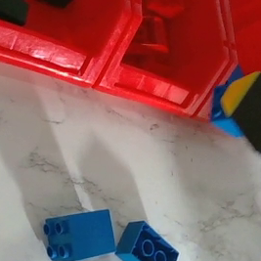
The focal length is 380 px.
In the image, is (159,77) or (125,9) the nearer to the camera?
(125,9)

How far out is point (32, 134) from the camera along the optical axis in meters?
0.297

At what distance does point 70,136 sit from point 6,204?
0.276ft

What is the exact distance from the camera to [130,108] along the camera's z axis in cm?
38.1

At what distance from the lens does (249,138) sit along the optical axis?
0.857 feet

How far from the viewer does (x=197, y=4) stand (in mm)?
403

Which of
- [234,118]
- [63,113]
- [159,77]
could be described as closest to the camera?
[234,118]

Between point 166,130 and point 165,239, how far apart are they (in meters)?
0.110

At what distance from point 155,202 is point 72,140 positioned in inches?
4.14

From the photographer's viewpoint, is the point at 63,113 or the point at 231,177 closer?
the point at 63,113

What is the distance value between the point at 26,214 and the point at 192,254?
0.184 meters

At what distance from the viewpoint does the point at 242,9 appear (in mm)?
497

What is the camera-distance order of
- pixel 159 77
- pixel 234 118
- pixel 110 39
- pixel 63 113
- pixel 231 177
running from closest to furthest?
1. pixel 234 118
2. pixel 110 39
3. pixel 63 113
4. pixel 159 77
5. pixel 231 177

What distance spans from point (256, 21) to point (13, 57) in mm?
334

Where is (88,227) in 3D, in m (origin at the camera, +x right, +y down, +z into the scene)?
(-0.030, 0.069, 0.272)

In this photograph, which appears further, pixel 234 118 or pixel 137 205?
pixel 137 205

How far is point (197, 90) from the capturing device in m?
0.380

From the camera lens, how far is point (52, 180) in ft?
0.978

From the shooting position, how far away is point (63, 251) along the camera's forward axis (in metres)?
0.264

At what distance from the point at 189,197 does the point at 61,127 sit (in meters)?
0.161

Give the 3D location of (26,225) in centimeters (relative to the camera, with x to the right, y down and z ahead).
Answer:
(-7.6, 7.0, 27.3)

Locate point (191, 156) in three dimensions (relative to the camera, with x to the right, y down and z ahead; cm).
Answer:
(6.3, 2.8, 42.4)

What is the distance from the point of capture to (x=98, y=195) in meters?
0.325
